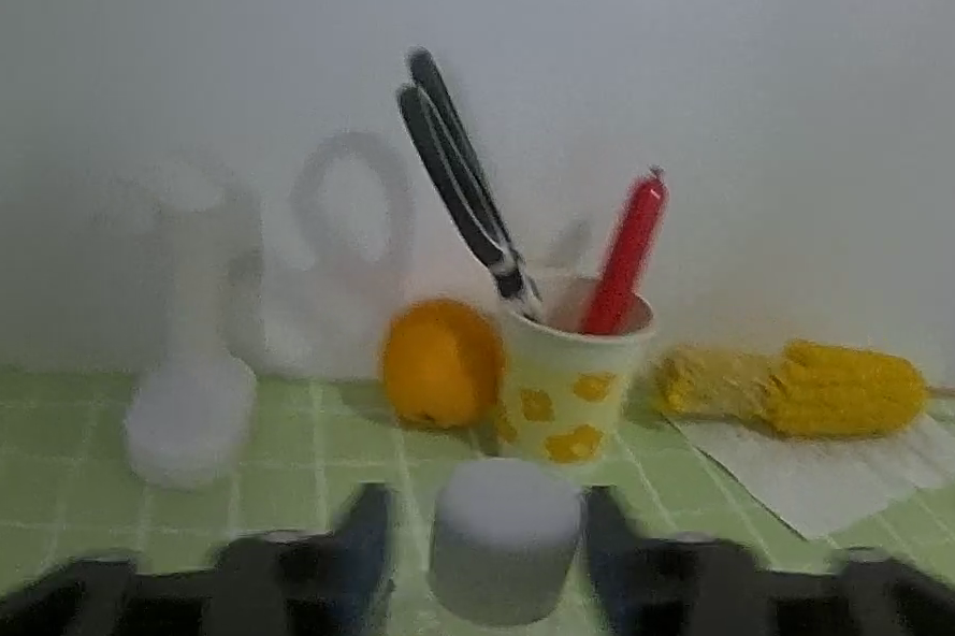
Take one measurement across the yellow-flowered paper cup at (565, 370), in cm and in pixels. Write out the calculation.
Real size ≈ 5.7 cm
Endpoints: (505, 367), (635, 375)
Size in pixels = sqrt((635 - 505)^2 + (375 - 367)^2) = 130 px
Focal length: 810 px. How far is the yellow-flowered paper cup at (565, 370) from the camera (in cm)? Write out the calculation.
Depth = focal length * real size / size in pixels = 810 * 5.7 / 130 = 35.5 cm
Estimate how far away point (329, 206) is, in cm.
38.1
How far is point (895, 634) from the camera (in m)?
0.072
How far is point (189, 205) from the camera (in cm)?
31.6
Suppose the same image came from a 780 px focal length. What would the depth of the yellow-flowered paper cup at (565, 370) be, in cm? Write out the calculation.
Depth = focal length * real size / size in pixels = 780 * 5.7 / 130 = 34.2 cm
